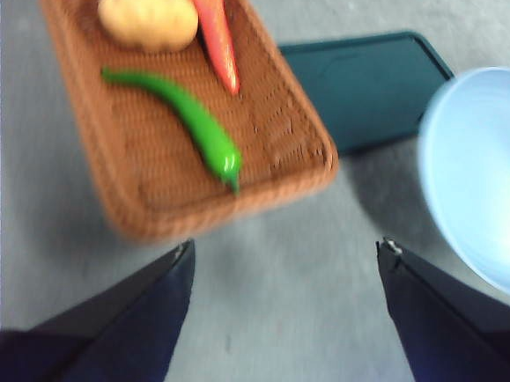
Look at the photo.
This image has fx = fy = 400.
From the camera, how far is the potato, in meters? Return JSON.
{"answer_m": 0.374}

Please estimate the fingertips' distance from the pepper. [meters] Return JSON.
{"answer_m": 0.276}

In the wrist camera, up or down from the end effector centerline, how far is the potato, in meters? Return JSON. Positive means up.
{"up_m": 0.077}

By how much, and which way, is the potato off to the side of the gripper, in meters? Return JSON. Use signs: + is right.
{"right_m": -0.131}

